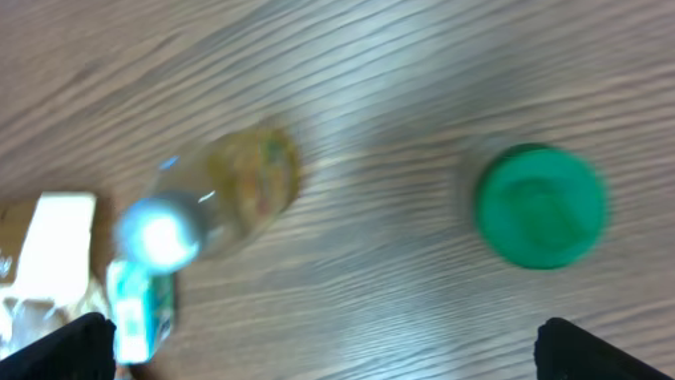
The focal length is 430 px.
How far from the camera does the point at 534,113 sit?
0.956 ft

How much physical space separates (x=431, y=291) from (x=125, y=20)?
11.96 inches

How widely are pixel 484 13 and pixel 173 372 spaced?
14.66 inches

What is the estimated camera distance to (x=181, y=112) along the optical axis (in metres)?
0.321

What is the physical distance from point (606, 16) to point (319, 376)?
1.095 ft

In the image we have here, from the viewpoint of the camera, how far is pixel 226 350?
1.174 ft

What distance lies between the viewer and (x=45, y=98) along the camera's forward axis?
1.091 ft

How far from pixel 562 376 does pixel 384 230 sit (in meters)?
0.235

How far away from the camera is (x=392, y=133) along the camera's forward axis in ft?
1.004

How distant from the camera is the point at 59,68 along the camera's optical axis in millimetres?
326

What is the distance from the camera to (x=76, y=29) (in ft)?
1.044

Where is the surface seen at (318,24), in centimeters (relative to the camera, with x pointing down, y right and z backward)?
(-11.5, -1.3, -29.7)

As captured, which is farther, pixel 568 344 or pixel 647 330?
pixel 647 330

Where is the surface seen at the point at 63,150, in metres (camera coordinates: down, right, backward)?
(-0.031, -0.219, -0.340)

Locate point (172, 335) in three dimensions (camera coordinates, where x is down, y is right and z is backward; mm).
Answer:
(122, -138, -362)

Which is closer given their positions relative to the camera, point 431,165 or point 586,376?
point 586,376

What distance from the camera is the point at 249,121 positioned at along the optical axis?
31.7 centimetres

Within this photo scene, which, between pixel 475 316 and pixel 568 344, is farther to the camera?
pixel 475 316

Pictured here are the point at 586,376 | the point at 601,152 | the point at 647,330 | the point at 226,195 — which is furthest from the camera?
the point at 647,330

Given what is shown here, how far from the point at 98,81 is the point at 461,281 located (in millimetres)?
313

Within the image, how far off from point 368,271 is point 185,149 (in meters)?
0.168

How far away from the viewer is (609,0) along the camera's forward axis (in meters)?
0.272

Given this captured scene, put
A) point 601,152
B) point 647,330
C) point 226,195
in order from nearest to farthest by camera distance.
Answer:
1. point 226,195
2. point 601,152
3. point 647,330
